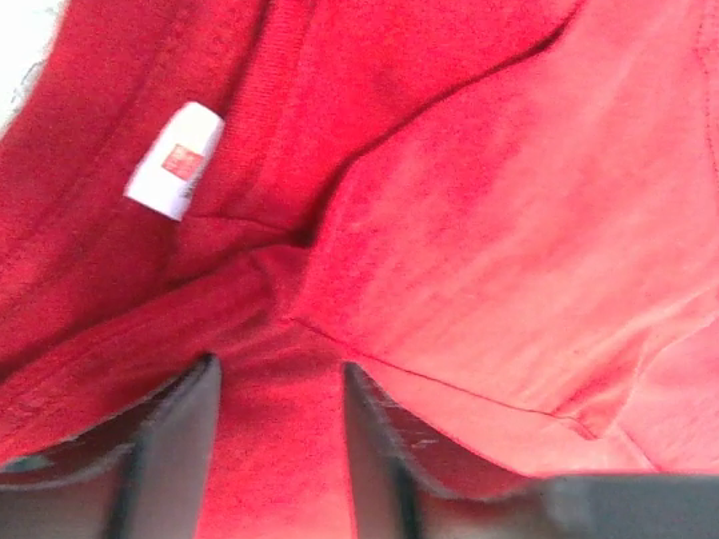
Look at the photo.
The gap from the gripper tips to the red cloth at (460, 191) is around 2.8in.
